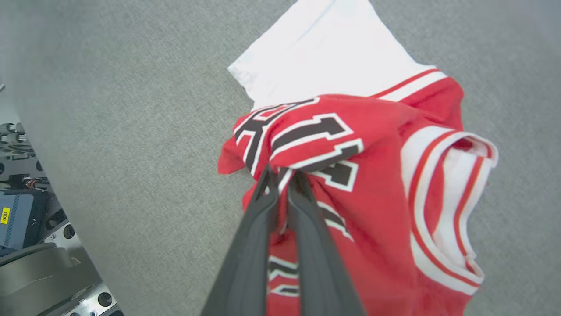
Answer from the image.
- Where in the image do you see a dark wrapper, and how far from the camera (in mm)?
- I can't spot any dark wrapper.
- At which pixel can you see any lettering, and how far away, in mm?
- (307, 135), 101 mm
